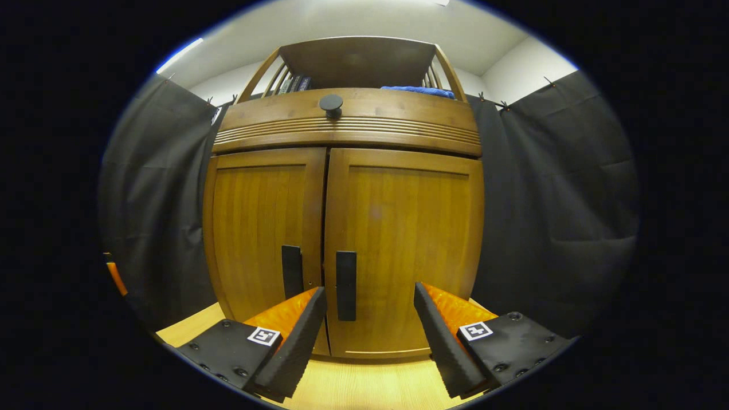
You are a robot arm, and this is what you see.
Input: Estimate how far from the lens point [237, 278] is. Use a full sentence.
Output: The estimated depth of point [237, 278] from the camera is 11.3 inches.
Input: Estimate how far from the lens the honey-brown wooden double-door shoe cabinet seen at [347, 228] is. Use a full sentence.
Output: The distance from the camera to the honey-brown wooden double-door shoe cabinet seen at [347, 228] comes out to 11.4 inches.
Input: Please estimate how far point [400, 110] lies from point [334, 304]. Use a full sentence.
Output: As the crow flies, point [400, 110] to point [334, 304] is 17.1 inches.
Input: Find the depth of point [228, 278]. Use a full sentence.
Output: Point [228, 278] sits 11.3 inches from the camera.
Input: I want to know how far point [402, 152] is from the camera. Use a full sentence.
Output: The distance between the lens and point [402, 152] is 11.6 inches.
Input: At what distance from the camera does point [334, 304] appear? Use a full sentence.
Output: From the look of it, point [334, 304] is 11.2 inches from the camera.
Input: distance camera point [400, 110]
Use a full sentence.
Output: Point [400, 110] sits 12.1 inches from the camera.
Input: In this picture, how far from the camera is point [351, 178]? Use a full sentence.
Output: Point [351, 178] is at a depth of 11.5 inches.
